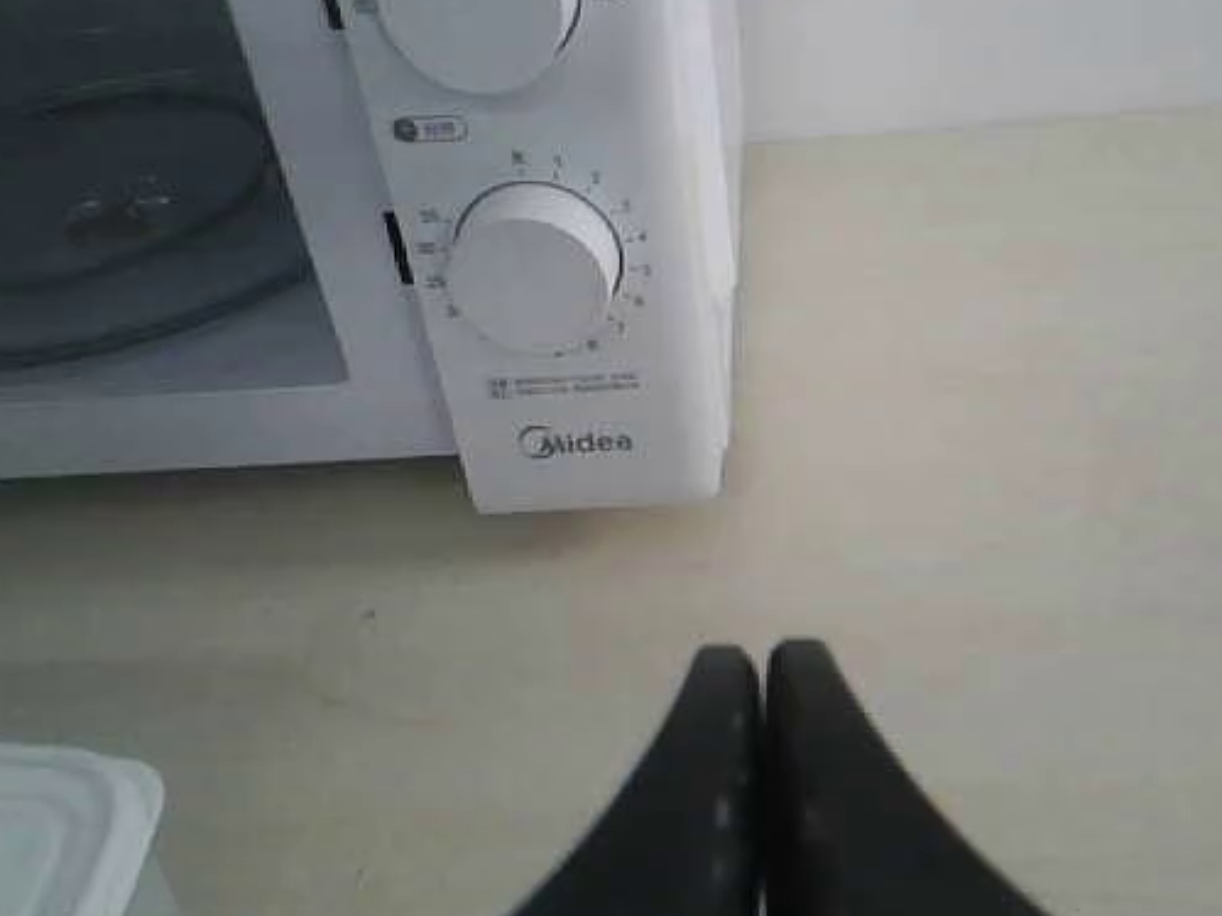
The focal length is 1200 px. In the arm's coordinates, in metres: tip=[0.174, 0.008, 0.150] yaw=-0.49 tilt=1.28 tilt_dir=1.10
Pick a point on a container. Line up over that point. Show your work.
Container: pixel (57, 885)
Going straight down, the gripper lands: below the picture
Offset right in the picture: about -0.148 m
Offset up in the picture: about 0.061 m
Picture right, in the arm's axes = (cos(yaw), sin(yaw)) = (cos(-0.49), sin(-0.49)) = (0.882, -0.471)
Picture up, in the arm's axes = (-sin(yaw), cos(yaw)) = (0.471, 0.882)
Move = offset right * picture right + offset up * picture up = -0.148 * (0.882, -0.471) + 0.061 * (0.471, 0.882) = (-0.102, 0.124) m
Goal = tip + move = (0.174, 0.008) + (-0.102, 0.124) = (0.072, 0.132) m
Length of the move = sqrt((-0.102)^2 + 0.124^2) = 0.161 m
Lined up before the move (within 0.02 m)? 0.161 >= 0.02, so no
